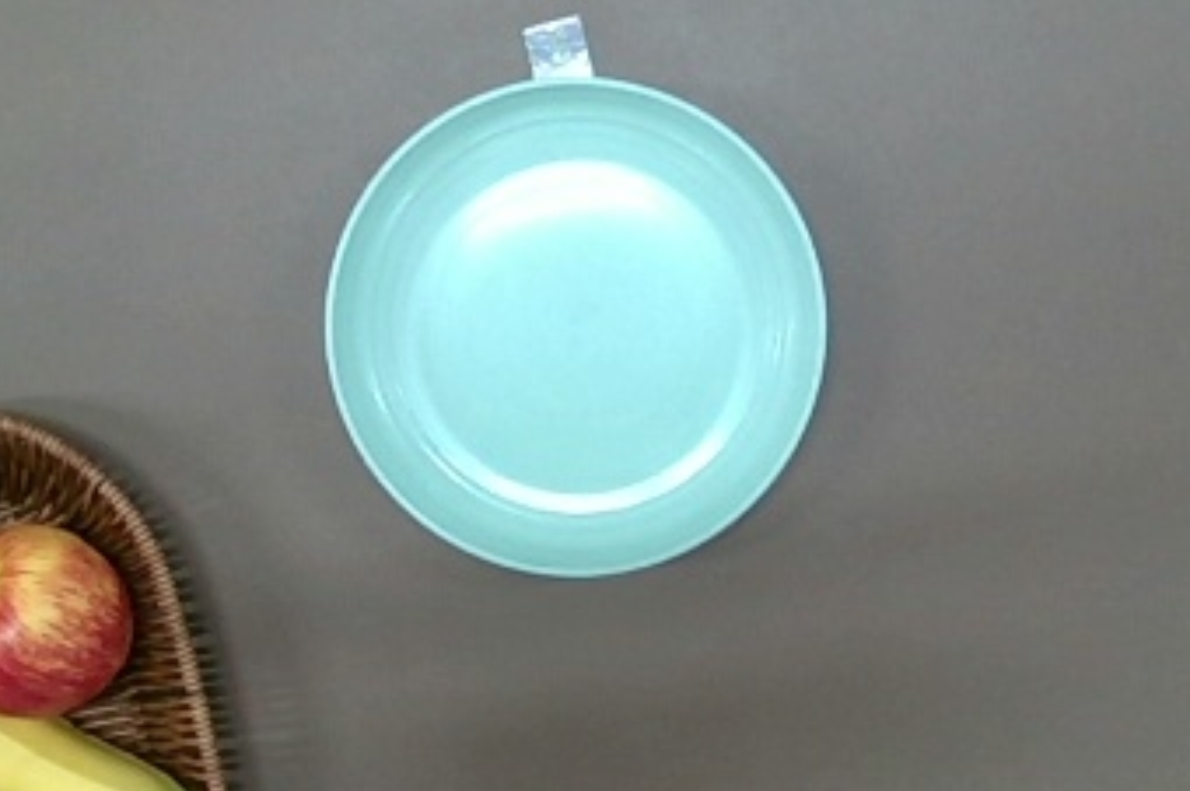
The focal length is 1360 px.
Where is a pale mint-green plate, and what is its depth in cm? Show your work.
Pixel: (575, 313)
Edges: (327, 327), (824, 327)
Apparent size = 824 − 327 = 497 px
Physical size ≈ 19.6 cm
Distance = focal length × physical size ÷ apparent size = 1360 × 19.6 ÷ 497 = 53.6 cm
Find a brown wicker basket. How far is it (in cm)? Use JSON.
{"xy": [33, 474], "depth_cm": 54.9}
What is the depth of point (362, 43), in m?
0.55
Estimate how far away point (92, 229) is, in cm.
56.1
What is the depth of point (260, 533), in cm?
57.1
